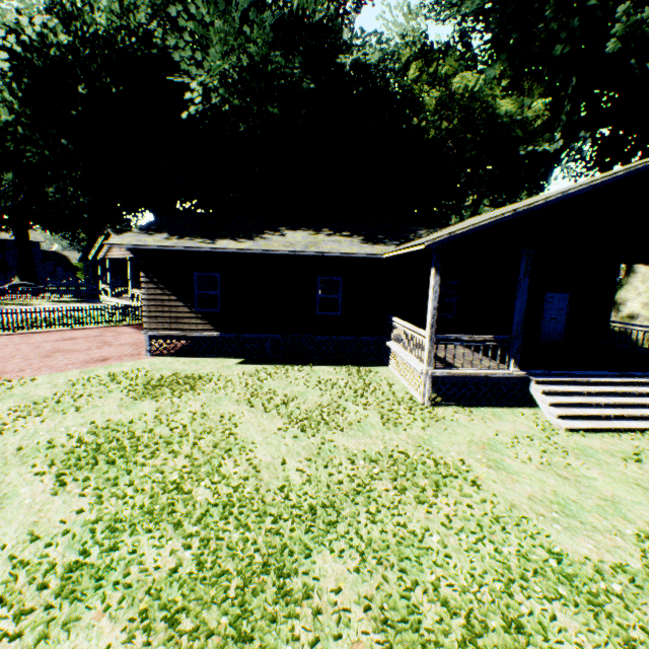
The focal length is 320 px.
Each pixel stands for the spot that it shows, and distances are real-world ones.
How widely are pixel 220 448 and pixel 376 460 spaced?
10.5 ft

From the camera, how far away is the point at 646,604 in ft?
12.1

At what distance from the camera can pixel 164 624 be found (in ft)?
10.9

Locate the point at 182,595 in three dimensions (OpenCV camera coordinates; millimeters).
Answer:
(-1580, 3009, 3600)

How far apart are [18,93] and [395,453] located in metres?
17.8

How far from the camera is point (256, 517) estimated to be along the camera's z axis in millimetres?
4789

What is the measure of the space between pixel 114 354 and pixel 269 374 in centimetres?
721

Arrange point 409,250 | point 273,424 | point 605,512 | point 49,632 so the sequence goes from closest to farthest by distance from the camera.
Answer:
point 49,632, point 605,512, point 273,424, point 409,250

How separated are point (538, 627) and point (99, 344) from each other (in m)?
17.8

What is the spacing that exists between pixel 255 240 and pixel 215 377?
5.54 m

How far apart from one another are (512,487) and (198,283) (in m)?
18.3

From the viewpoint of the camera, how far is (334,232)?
14977 millimetres

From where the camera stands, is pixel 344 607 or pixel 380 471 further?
pixel 380 471

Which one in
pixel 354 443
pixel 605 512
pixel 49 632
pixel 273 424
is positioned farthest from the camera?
pixel 273 424

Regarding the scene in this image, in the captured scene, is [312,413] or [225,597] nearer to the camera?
[225,597]

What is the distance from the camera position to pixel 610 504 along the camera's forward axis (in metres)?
5.38

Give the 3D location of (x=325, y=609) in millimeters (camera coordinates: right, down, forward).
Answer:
(5, 3096, 3520)

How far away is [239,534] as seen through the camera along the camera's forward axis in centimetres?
450

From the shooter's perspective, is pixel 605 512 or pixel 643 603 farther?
pixel 605 512

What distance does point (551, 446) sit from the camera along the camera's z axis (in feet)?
23.7

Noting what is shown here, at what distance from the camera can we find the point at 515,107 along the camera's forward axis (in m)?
19.8

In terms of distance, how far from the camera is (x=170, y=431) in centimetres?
734

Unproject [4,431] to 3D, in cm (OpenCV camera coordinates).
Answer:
(-696, 233, 706)
